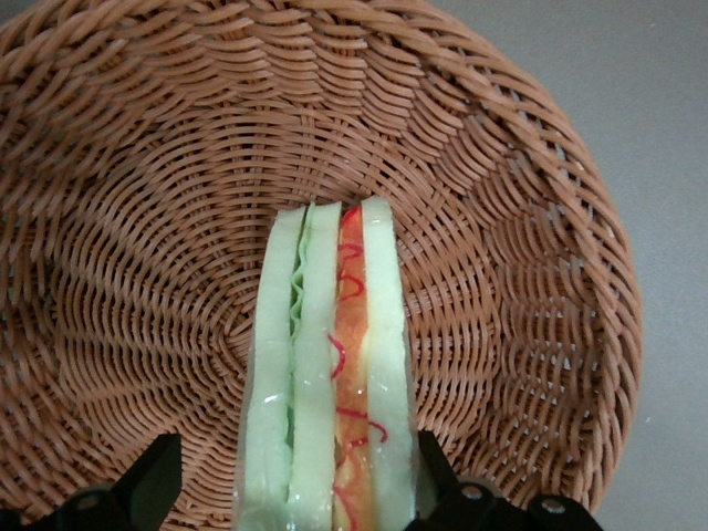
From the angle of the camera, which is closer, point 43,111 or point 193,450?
point 43,111

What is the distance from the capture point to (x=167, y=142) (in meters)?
0.186

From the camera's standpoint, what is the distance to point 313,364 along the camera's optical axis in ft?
0.446

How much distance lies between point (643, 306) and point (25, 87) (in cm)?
27.3

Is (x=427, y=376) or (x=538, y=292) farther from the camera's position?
(x=427, y=376)

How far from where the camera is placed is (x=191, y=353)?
0.204 metres

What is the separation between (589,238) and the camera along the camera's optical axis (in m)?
0.153

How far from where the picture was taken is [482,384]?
0.666ft

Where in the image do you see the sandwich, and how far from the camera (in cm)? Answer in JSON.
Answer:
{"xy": [331, 377], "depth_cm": 13.5}

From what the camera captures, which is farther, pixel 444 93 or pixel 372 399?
pixel 444 93

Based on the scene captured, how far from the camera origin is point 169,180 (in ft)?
0.629

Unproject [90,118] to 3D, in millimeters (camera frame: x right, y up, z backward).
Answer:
(-106, 61, -169)

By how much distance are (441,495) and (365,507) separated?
25 mm

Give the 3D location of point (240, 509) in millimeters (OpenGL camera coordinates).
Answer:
(-33, -68, -122)

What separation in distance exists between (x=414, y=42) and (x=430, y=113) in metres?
0.028

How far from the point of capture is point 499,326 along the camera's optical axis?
198 millimetres

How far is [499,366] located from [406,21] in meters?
0.150

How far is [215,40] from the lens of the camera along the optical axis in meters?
0.158
